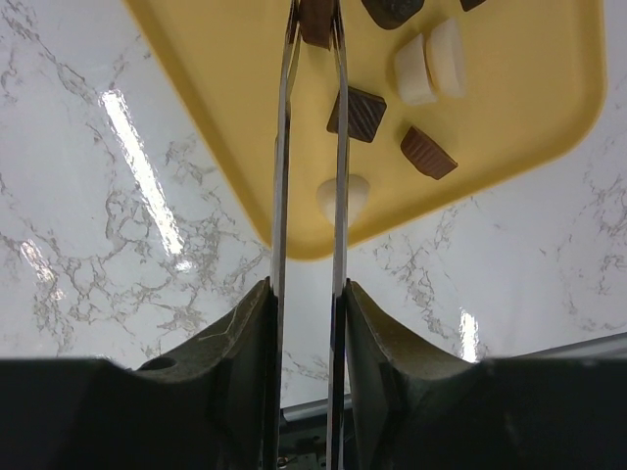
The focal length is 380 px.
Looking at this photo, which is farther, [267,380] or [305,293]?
[305,293]

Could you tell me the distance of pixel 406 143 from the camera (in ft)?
0.718

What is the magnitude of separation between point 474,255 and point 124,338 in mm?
264

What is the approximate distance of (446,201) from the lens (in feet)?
0.799

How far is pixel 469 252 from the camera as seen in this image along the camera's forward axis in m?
0.277

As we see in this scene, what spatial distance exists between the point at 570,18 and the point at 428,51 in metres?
0.088

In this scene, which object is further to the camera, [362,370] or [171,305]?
[171,305]

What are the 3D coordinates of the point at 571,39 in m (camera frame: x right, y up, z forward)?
(0.147, 0.111, 0.214)

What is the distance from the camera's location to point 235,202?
0.792 ft

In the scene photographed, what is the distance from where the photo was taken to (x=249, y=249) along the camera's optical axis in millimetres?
257

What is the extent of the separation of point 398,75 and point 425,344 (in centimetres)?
15.9

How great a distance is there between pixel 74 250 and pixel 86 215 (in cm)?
2.7

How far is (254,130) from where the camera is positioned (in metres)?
0.220

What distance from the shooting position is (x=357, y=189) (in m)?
0.231

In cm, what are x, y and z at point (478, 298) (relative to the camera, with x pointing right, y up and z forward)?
(13.0, -4.9, 29.7)

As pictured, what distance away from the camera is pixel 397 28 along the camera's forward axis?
204 mm

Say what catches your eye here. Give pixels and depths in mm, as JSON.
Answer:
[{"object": "dark square", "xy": [356, 115], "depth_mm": 207}, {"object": "yellow tray", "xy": [509, 88], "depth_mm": 223}]
